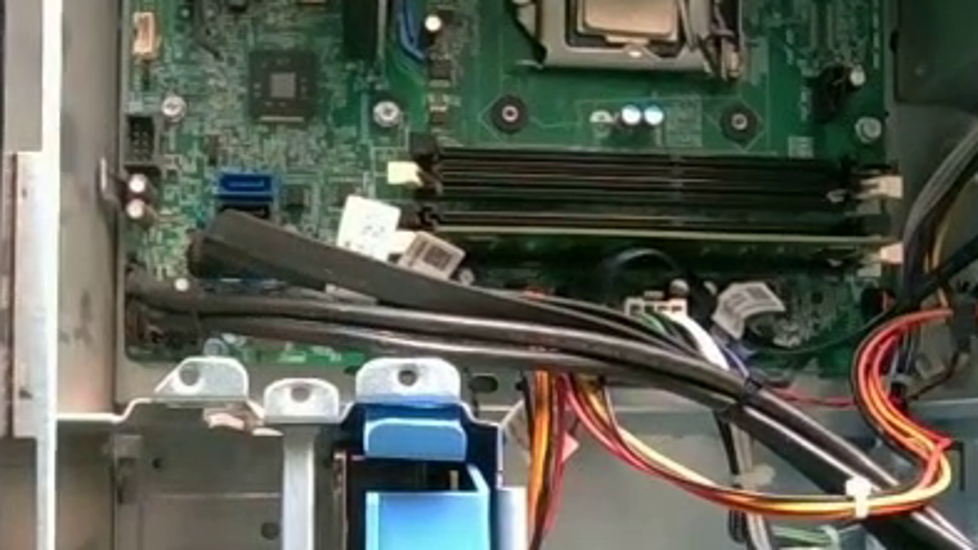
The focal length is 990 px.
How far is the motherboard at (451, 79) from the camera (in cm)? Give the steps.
Real span ≈ 24.5 cm
Edge pixels: (125, 79), (884, 79)
Span in pixels = 884 − 125 = 759 px
Distance from the camera = focal length × real span ÷ span in pixels = 990 × 24.5 ÷ 759 = 32.0 cm
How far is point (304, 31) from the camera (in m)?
0.307
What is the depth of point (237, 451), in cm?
31.5
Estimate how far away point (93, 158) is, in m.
0.273
